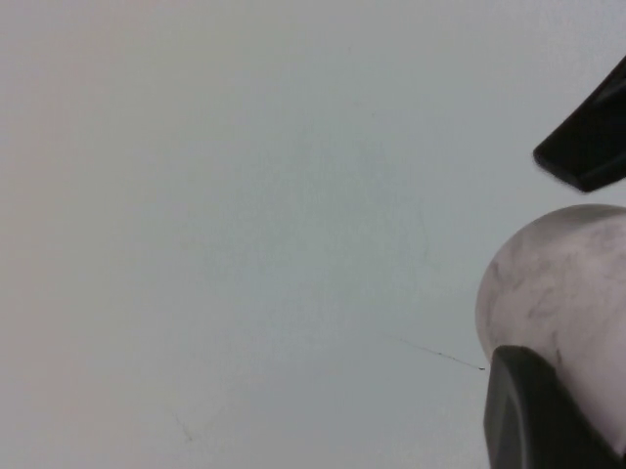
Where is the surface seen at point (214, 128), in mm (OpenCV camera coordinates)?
(-77, -87, 460)

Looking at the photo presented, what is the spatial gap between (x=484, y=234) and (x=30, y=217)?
37.8 cm

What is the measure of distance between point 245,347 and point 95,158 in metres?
0.18

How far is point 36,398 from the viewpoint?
0.41m

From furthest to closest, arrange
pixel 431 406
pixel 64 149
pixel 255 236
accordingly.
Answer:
1. pixel 431 406
2. pixel 255 236
3. pixel 64 149

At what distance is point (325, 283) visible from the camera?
0.50 metres

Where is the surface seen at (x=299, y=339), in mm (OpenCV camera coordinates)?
(-12, 82, 493)

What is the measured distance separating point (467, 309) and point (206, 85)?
0.31 m

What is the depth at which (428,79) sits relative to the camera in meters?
0.53

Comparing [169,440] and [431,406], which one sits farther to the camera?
[431,406]

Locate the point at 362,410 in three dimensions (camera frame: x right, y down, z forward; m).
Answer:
(0.041, 0.147, 0.514)

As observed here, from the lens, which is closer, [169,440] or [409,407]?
[169,440]

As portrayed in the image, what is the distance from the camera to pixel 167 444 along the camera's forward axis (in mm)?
445

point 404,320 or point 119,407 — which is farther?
point 404,320

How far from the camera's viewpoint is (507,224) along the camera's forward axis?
557mm

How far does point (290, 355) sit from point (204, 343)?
0.237 ft

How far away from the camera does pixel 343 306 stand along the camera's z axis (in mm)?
509

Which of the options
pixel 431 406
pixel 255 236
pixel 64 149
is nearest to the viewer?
pixel 64 149

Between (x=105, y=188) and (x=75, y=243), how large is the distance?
0.04m

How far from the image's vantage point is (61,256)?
0.42m

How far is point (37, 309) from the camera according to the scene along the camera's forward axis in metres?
0.41

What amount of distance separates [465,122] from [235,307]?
26.7 centimetres

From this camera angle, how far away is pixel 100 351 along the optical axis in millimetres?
428
